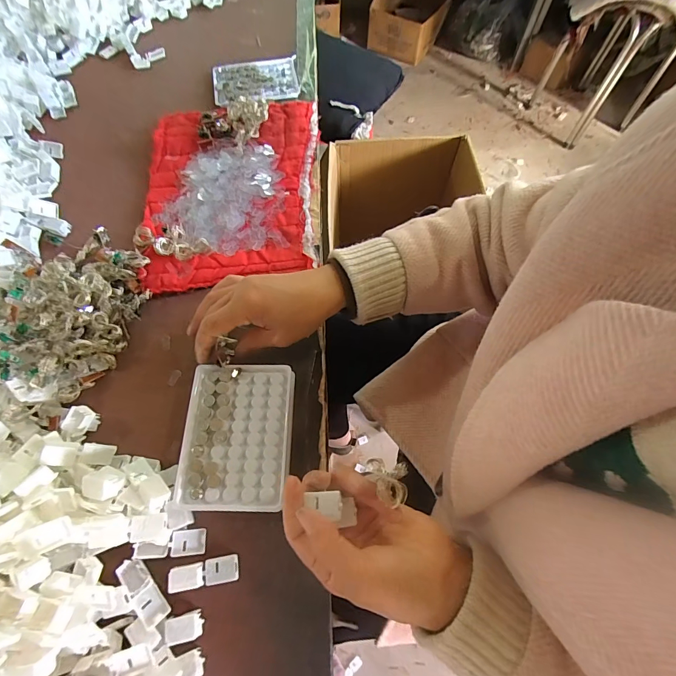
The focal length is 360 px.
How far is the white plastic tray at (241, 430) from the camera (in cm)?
33.2
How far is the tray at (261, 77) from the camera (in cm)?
56.1
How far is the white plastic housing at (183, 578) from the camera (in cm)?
30.1
